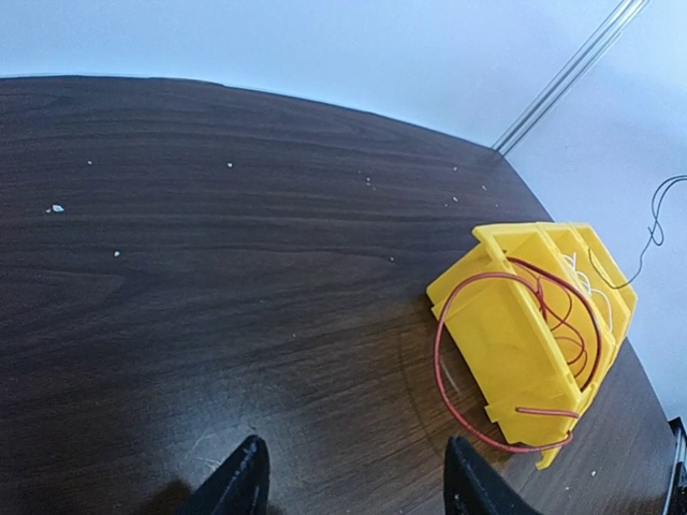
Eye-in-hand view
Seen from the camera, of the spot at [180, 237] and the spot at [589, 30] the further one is the spot at [589, 30].
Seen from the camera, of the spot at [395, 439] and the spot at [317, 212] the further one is the spot at [317, 212].
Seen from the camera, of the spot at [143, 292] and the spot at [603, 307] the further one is the spot at [603, 307].
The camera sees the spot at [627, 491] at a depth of twenty-eight centimetres.
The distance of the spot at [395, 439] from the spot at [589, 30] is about seventy-nine centimetres.
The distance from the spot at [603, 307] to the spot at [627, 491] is twenty-three centimetres.
